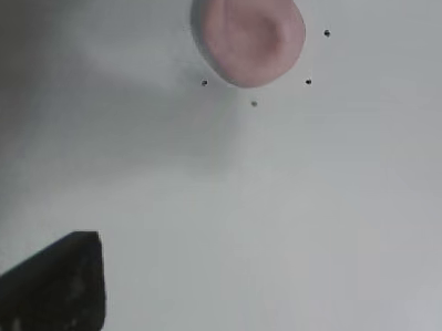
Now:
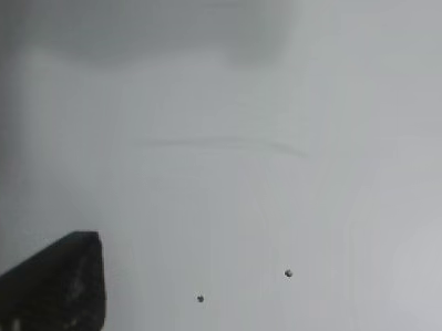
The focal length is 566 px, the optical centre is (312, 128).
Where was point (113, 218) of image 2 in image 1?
[101, 8]
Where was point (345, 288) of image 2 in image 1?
[323, 81]
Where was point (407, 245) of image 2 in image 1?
[381, 42]
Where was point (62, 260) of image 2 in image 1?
on the gripper
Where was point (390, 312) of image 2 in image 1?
[366, 105]
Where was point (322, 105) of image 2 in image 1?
out of view
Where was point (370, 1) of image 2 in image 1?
out of view
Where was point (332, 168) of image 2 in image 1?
out of view
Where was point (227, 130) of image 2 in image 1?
out of view
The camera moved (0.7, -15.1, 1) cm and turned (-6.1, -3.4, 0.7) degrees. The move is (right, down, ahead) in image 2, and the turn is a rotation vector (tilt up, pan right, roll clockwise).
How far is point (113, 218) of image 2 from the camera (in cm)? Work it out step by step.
In image 1: (101, 8)
Lens distortion: small
With the camera's turn undone = (101, 8) rotated by (6.1, 3.4, -0.7) degrees = (131, -51)
Parallax in y = -51 - 218 = -269 px
Pixels from centre = -51 - 128 = -179 px
Depth = (focal length * move down - pixels from centre * move ahead) / parallax = (566 * (-15.1) - (-179) * 1) / (-269) = (-8546.6 - (-179)) / (-269) = -8367.6 / (-269) = 31.1 cm
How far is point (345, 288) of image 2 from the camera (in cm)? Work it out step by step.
In image 1: (323, 81)
Lens distortion: small
With the camera's turn undone = (323, 81) rotated by (6.1, 3.4, -0.7) degrees = (356, 19)
Parallax in y = 19 - 288 = -269 px
Pixels from centre = 19 - 128 = -109 px
Depth = (focal length * move down - pixels from centre * move ahead) / parallax = (566 * (-15.1) - (-109) * 1) / (-269) = (-8546.6 - (-109)) / (-269) = -8437.6 / (-269) = 31.4 cm
